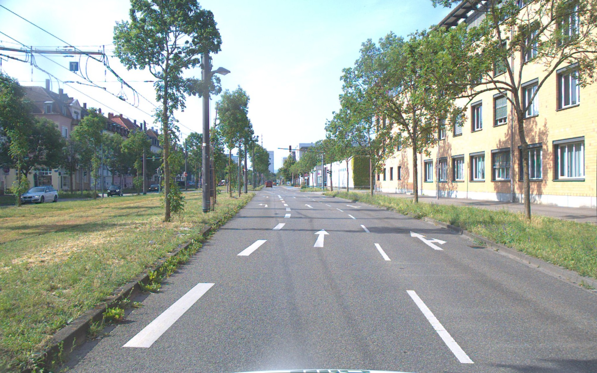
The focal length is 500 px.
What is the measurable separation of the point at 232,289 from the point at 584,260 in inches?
248

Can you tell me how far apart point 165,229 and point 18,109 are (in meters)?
19.5

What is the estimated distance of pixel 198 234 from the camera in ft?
40.8

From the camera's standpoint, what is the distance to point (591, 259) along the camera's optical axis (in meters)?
9.22

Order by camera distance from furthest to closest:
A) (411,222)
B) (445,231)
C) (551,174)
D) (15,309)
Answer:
(551,174), (411,222), (445,231), (15,309)

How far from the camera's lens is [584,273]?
8.48 m

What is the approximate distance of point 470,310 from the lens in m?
6.39

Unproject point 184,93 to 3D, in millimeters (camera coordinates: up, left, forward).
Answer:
(2848, 3949, 16690)

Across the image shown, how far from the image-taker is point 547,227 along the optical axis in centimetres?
1512

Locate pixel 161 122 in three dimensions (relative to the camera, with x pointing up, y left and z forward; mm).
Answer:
(1929, 4702, 16610)

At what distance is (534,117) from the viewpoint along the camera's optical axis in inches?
1131

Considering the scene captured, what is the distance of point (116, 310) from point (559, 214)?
19767mm

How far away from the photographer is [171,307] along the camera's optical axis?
6322 mm

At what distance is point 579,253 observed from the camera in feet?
31.9

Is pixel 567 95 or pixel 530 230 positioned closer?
pixel 530 230

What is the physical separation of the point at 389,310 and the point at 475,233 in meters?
9.72

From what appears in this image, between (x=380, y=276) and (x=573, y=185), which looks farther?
(x=573, y=185)

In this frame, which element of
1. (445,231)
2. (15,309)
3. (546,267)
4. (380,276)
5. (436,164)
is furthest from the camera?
(436,164)

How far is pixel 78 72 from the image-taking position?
61.3ft

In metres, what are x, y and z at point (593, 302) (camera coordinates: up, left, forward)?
(-1.57, -4.00, 6.92)

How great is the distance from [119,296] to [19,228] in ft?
43.2

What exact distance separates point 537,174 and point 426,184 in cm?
1776

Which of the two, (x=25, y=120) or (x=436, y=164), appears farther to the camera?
(x=436, y=164)
